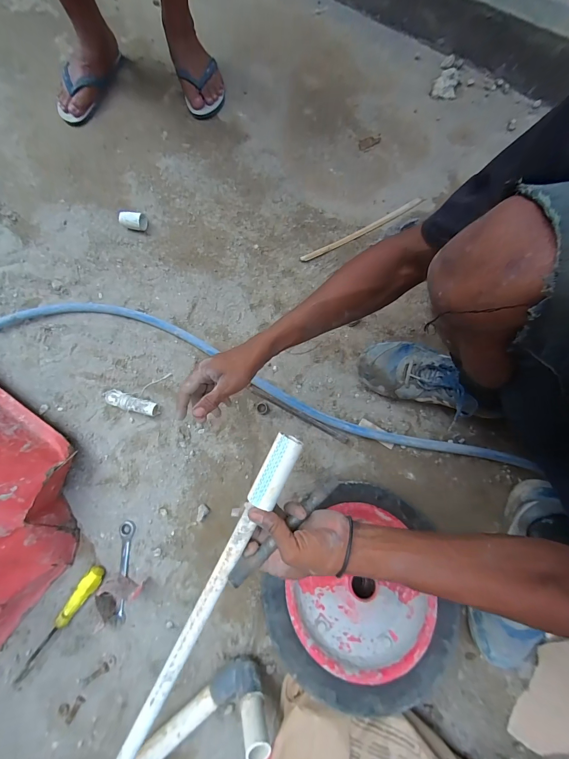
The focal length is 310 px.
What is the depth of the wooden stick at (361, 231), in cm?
69.8
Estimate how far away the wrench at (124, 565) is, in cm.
56.4
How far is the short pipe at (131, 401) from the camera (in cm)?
61.8
